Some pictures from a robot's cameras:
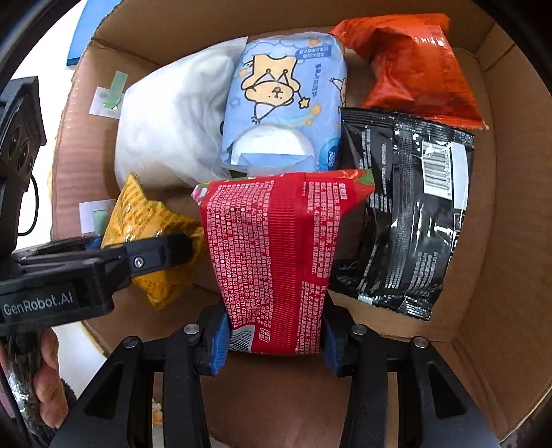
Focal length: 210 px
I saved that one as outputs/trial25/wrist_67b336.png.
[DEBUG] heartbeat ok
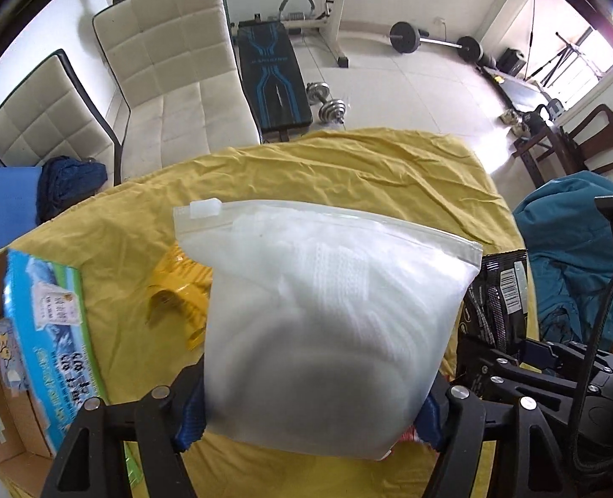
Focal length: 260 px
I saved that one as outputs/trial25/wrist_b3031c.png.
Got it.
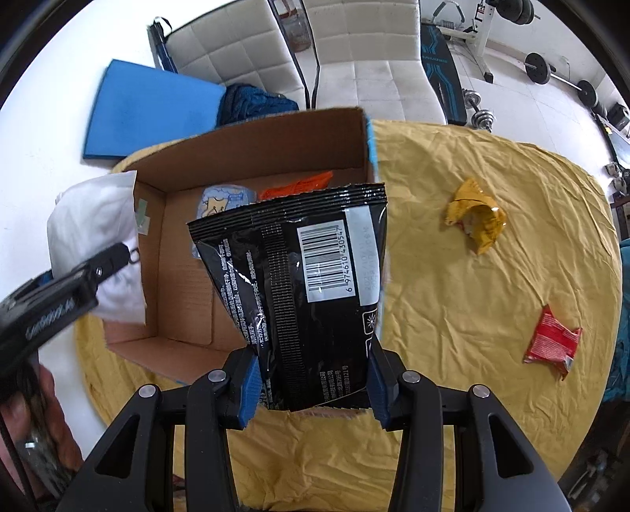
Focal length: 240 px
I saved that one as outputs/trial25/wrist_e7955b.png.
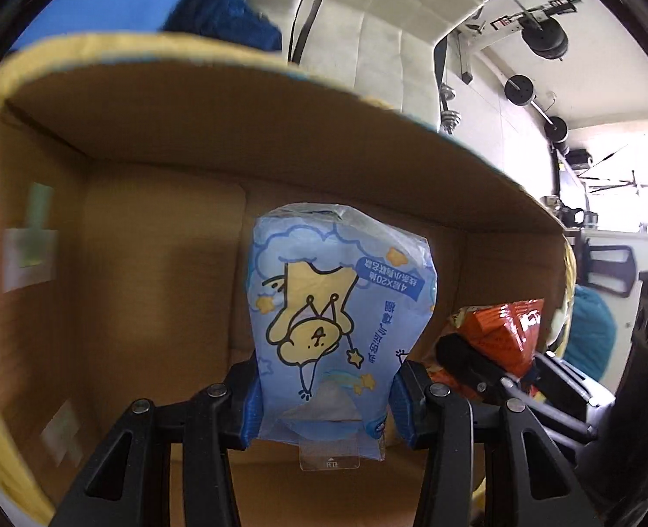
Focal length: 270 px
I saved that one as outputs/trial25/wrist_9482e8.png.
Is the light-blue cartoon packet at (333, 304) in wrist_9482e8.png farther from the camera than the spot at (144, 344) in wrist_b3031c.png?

nope

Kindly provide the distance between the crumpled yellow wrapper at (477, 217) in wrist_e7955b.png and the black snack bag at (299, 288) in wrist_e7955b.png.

about 23.6 cm

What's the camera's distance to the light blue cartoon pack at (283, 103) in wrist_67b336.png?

about 10.2 cm

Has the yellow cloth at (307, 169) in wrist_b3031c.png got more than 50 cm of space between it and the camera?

nope

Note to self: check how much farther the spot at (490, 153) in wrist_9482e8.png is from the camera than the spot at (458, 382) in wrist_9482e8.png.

about 120.4 cm

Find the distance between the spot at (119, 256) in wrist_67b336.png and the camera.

about 7.8 cm

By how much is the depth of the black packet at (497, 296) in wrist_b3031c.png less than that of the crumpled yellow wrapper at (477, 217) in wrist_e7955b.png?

10.1 cm

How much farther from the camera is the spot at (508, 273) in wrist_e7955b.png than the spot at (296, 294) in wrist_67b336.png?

14.9 cm

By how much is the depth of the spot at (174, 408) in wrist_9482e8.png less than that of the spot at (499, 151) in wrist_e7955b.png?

17.1 cm

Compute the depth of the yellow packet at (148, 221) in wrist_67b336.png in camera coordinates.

about 11.2 cm

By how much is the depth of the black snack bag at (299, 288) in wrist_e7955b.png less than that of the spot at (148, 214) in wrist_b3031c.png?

14.2 cm

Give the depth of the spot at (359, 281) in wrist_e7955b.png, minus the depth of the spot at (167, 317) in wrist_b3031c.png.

-13.1 cm

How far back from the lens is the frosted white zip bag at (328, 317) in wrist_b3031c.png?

about 7.3 cm

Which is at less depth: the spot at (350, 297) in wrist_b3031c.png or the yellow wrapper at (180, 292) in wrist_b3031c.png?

the spot at (350, 297) in wrist_b3031c.png

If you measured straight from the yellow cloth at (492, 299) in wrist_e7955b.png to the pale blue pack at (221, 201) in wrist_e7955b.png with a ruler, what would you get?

about 35.4 cm

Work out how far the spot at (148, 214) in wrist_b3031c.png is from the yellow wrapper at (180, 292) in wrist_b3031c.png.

about 10.8 cm

